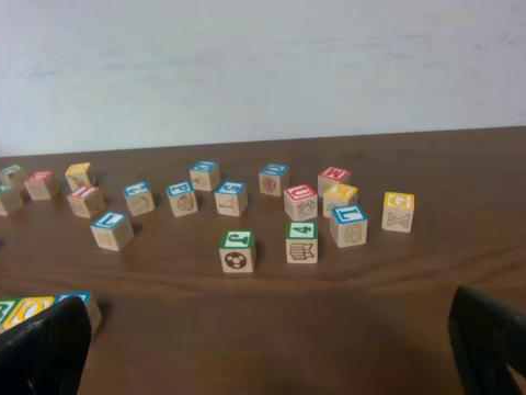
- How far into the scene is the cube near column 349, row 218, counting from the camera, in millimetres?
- 358 mm
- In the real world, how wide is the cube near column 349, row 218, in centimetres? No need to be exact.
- 4 cm
